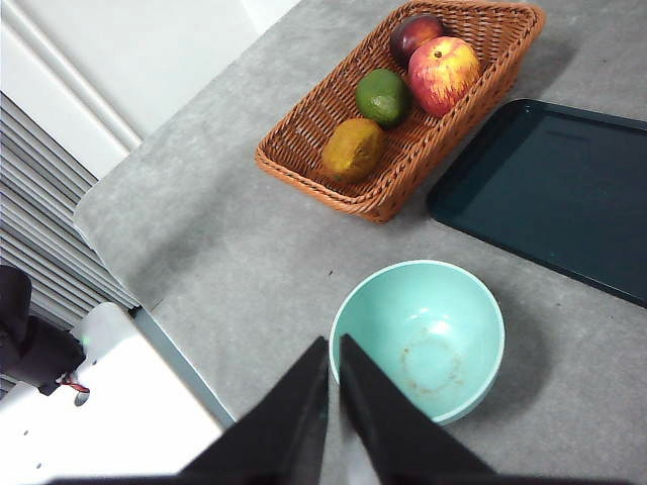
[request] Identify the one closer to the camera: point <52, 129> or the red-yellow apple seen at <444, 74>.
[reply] red-yellow apple seen at <444, 74>
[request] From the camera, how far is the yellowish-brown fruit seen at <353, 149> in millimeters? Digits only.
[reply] 453
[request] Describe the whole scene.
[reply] A grey tabletop holds a brown woven basket with four fruit-like items in it, a dark flat tray and an empty mint-green bowl. Dark gripper fingers reach in from the bottom edge towards the bowl. White surfaces and some black equipment are visible on the left.
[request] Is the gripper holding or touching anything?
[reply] Its dark fingers are at the near left rim of a mint-green bowl, but it's hard to tell whether they are gripping it.
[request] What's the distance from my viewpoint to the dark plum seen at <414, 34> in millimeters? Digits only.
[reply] 505
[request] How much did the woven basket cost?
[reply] Can't tell from the photo.
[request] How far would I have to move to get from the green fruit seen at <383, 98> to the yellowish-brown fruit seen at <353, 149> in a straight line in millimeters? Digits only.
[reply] 70
